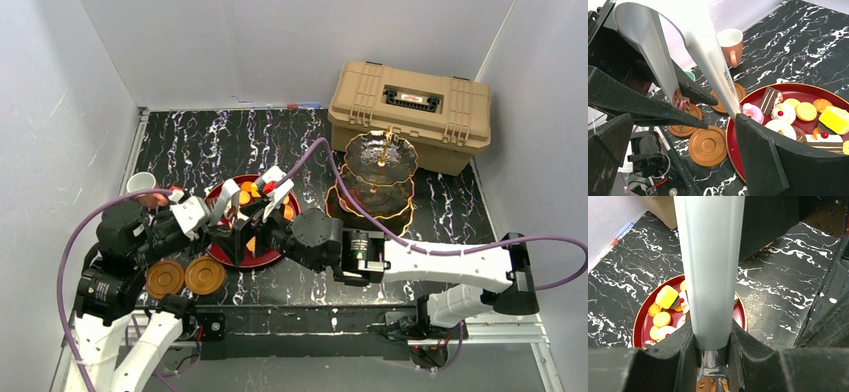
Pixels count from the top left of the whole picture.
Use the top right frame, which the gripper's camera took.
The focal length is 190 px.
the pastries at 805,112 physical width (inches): 1.9
